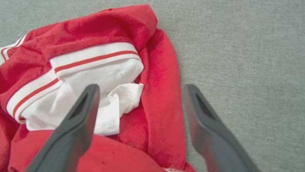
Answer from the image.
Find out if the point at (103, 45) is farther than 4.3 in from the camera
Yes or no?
Yes.
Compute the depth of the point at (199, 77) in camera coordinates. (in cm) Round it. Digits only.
22
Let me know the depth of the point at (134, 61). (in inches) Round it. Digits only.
8
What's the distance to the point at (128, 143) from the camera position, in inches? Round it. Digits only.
7
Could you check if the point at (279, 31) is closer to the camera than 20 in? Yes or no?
Yes.
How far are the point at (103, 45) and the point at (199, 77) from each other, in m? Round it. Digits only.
0.10
